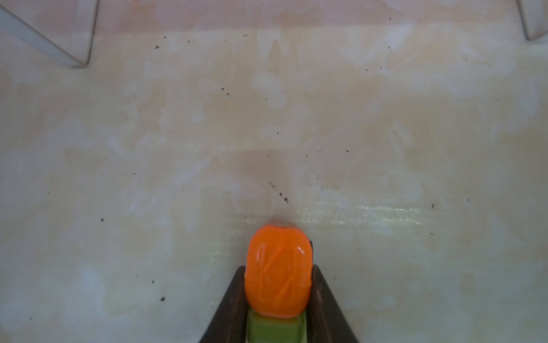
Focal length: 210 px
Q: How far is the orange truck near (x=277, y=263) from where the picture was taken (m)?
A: About 0.081 m
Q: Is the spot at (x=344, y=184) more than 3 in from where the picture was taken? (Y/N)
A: Y
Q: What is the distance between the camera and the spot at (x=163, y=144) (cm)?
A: About 12.4 cm
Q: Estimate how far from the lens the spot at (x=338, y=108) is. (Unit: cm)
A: About 12.3 cm
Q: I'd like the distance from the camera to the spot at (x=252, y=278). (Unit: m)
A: About 0.082 m
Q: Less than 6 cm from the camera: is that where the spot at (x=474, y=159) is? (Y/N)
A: N
